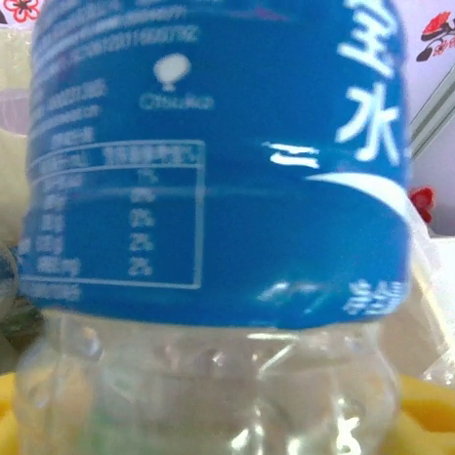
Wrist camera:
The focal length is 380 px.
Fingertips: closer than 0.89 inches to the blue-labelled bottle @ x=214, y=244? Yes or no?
No
